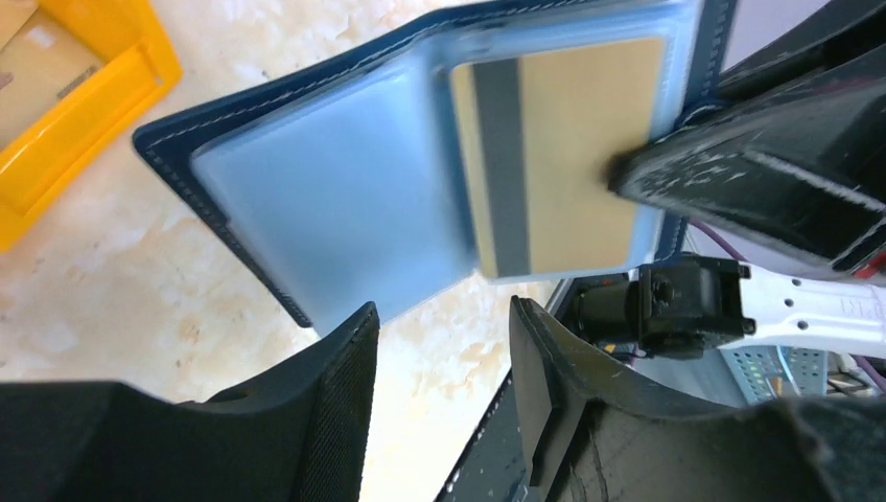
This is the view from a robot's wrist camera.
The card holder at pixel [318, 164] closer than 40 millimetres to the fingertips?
no
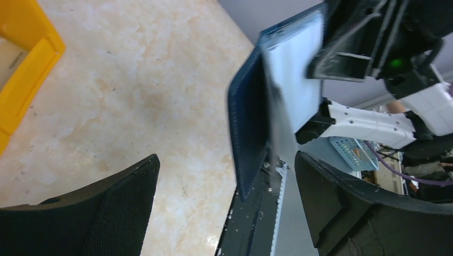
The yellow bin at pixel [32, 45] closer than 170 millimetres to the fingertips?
no
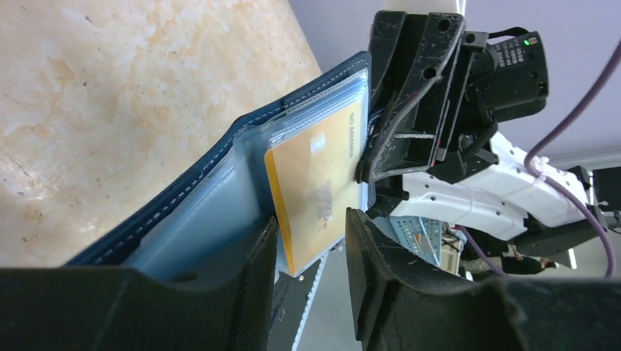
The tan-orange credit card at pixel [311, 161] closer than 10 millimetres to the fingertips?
no
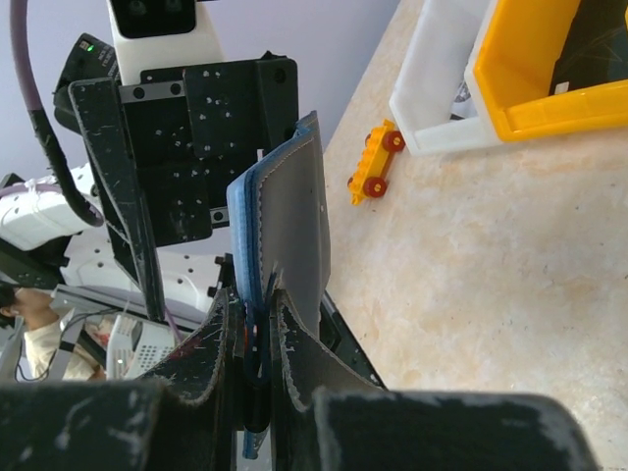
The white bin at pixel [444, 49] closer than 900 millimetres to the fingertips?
yes
